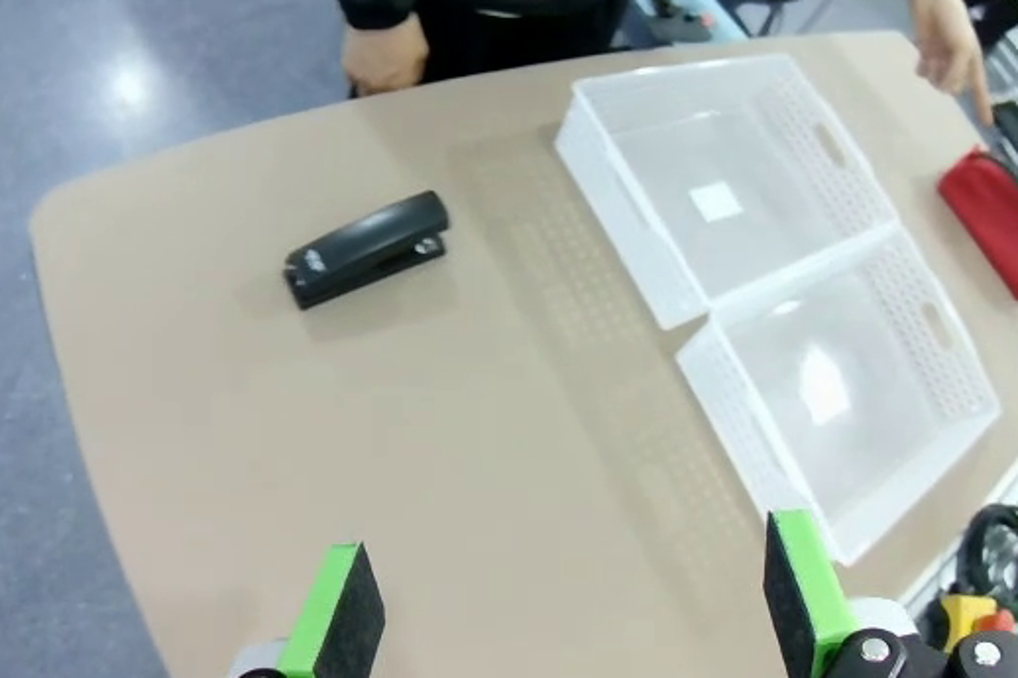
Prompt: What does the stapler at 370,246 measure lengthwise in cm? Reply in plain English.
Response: Approximately 11.8 centimetres.

